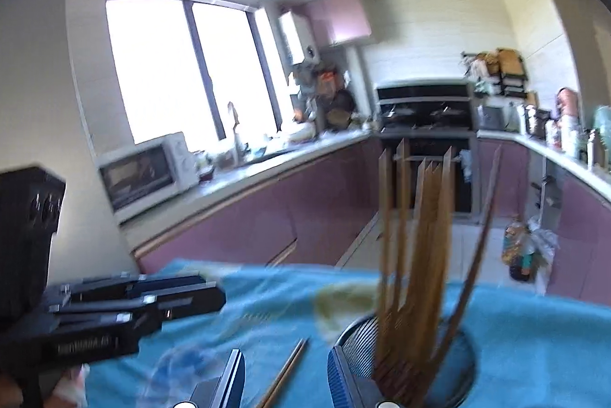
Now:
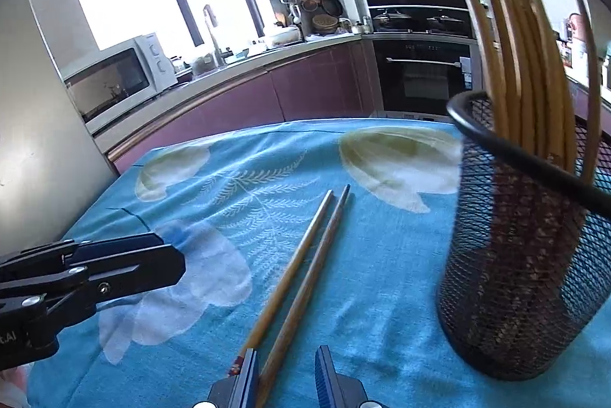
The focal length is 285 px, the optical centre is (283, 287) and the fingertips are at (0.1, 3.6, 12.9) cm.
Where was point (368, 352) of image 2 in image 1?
out of view
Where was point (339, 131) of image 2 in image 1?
[317, 283]
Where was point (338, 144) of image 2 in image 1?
[314, 297]
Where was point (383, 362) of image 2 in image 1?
out of view
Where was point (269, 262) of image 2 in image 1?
[252, 391]
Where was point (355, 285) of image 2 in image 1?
out of view
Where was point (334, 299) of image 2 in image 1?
out of view
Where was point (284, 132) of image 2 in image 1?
[277, 280]
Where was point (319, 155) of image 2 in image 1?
[299, 307]
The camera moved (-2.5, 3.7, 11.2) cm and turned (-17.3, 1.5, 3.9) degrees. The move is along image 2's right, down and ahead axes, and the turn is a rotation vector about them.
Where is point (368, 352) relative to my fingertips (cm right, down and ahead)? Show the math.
In image 1: out of view, so can't triangulate
Estimated depth ≈ 12.5 cm
Right of the camera ≈ 3.9 cm
Down from the camera ≈ 3.0 cm
From the fingertips = (right, down, depth) - fingertips = (3.9, 3.0, 12.5) - (0.1, 3.6, 12.9) = (3.8, -0.6, -0.4) cm
Would closing now pinch that exact spot? maybe
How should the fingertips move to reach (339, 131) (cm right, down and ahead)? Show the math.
In image 1: (317, 283)
Lens distortion: too large to triangulate
Estimated depth ≈ 25.4 cm
Right of the camera ≈ 5.7 cm
Down from the camera ≈ -16.0 cm
From the fingertips = (right, down, depth) - fingertips = (5.7, -16.0, 25.4) - (0.1, 3.6, 12.9) = (5.6, -19.6, 12.5) cm
Would closing now pinch that exact spot? no
